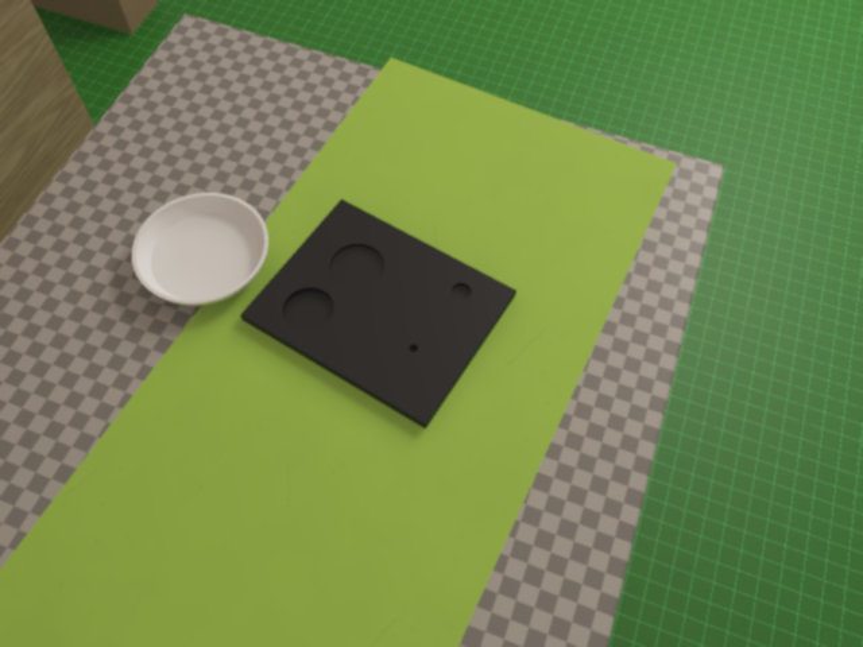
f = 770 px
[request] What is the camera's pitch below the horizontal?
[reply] ~61°.
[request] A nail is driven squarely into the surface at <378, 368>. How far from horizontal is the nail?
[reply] ~90°.
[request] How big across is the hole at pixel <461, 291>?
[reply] ~1.5 centimetres.
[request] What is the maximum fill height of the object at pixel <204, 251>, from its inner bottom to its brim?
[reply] ~1.3 centimetres.
